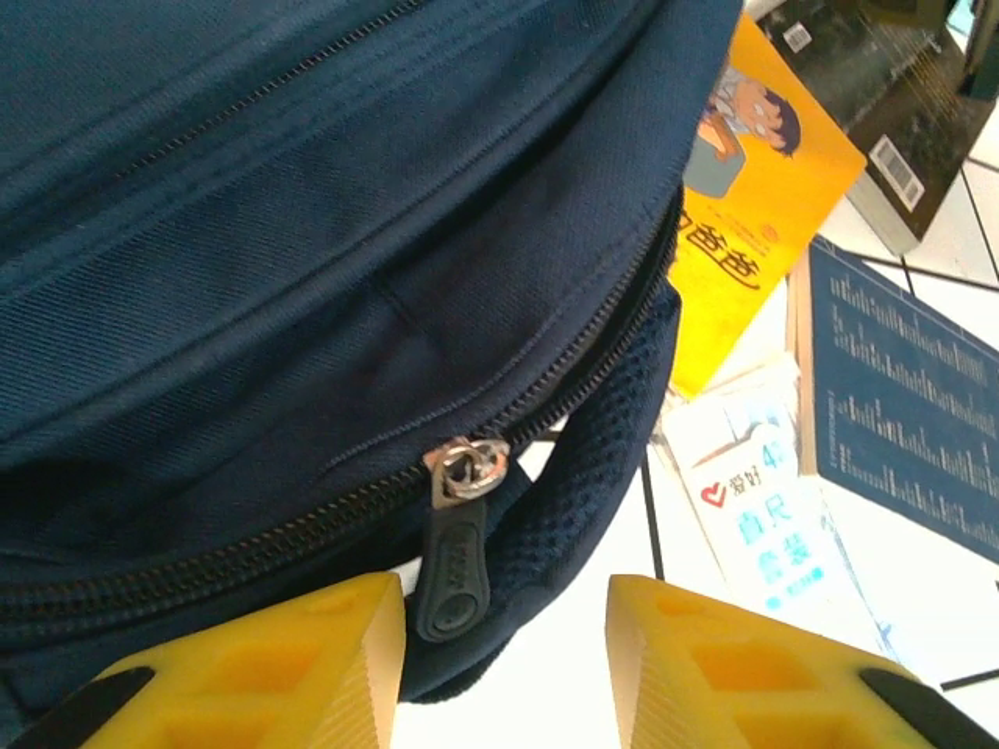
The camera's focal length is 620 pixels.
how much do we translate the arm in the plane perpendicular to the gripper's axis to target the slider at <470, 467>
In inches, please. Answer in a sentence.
0.2 in to the left and 0.7 in up should do it.
